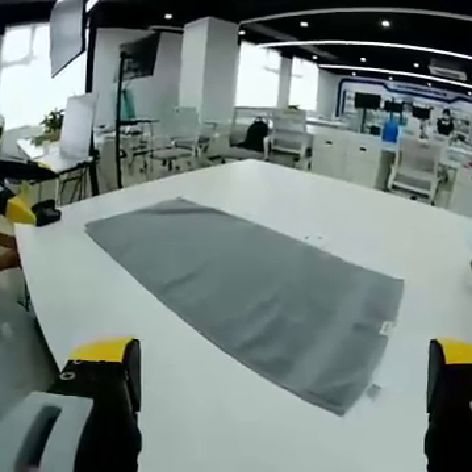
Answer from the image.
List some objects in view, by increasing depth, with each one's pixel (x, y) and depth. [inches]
gray cloth: [309, 321]; 16.6 in
green potted plant: [51, 124]; 89.9 in
white office chair: [414, 171]; 96.3 in
white cabinet: [353, 157]; 109.6 in
black backpack: [257, 133]; 118.2 in
white office chair: [288, 136]; 122.3 in
white office chair: [176, 137]; 137.3 in
black monitor: [367, 101]; 195.9 in

